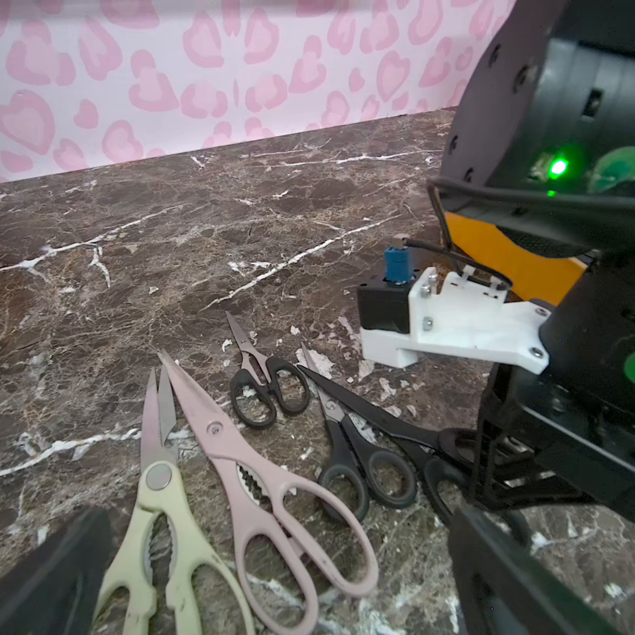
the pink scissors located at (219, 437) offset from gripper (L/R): 4.0 centimetres left
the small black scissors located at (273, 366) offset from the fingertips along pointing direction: 18.0 centimetres
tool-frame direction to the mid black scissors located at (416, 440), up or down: down
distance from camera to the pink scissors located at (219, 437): 24.7 centimetres
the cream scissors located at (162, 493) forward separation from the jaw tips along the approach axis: 8.8 centimetres
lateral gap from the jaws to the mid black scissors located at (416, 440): 9.6 centimetres right
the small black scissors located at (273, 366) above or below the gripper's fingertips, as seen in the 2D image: above
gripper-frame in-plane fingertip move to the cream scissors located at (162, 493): 7.0 centimetres left and 9.7 centimetres down
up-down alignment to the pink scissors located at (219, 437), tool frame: 9.0 centimetres down
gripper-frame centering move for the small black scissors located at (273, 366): 0.4 centimetres left and 7.3 centimetres down
